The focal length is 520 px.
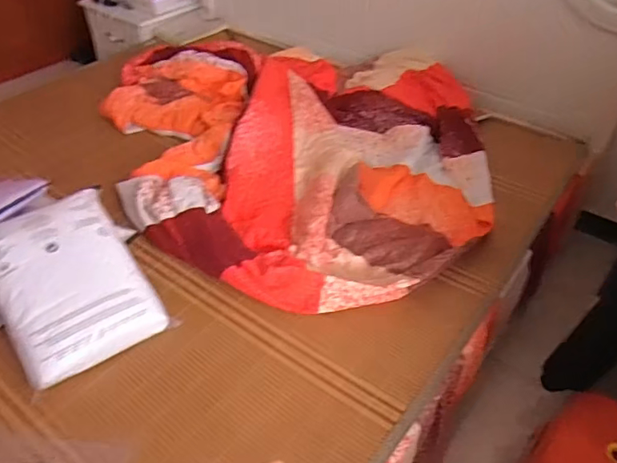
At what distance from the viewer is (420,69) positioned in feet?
5.98

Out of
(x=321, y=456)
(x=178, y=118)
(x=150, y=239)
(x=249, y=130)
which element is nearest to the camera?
(x=321, y=456)

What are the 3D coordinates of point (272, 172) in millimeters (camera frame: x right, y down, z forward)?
(-103, -170, 1509)

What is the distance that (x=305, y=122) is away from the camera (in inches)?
65.72

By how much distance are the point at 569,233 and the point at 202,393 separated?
1.37 meters

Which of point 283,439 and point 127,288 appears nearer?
point 283,439

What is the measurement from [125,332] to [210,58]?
3.759 feet

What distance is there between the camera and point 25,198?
1133 millimetres

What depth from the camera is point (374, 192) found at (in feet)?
4.85

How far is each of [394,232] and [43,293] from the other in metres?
0.81

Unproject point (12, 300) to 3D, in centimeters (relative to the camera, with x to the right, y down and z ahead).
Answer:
(-56.9, 13.3, 102.3)

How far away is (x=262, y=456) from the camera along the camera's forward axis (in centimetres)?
89.2

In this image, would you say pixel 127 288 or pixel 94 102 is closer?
pixel 127 288

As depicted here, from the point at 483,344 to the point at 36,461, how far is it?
3.021 ft

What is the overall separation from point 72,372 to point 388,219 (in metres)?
0.82

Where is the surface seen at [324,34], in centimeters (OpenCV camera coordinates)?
(7.8, -94.3, 250.2)

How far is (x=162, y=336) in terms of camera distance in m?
1.11

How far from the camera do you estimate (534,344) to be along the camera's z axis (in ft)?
5.58

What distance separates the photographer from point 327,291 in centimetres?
113.8

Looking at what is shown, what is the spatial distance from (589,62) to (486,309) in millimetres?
1165

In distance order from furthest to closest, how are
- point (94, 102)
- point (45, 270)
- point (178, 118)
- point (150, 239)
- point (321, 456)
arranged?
point (94, 102), point (178, 118), point (150, 239), point (45, 270), point (321, 456)

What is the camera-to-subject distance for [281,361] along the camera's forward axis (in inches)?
41.69

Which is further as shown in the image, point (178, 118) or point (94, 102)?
point (94, 102)
